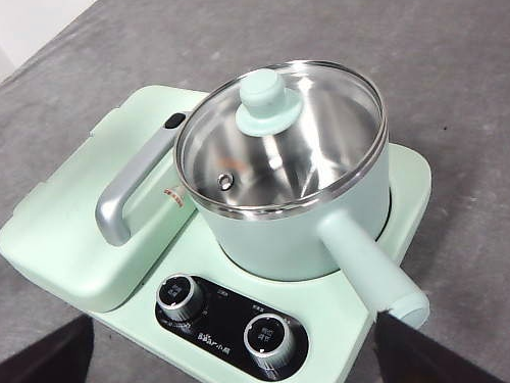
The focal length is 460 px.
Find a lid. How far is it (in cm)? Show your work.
Pixel: (281, 140)
Edges: (177, 169), (383, 111)
Size in the image = sqrt((383 - 177)^2 + (169 - 111)^2) = 214 px
Physical size: about 14.9 cm
Distance = focal length * physical size / size in the image = 460 * 14.9 / 214 = 32.0 cm
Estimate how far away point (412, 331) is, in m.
0.108
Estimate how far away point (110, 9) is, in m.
0.961
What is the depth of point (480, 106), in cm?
48.2
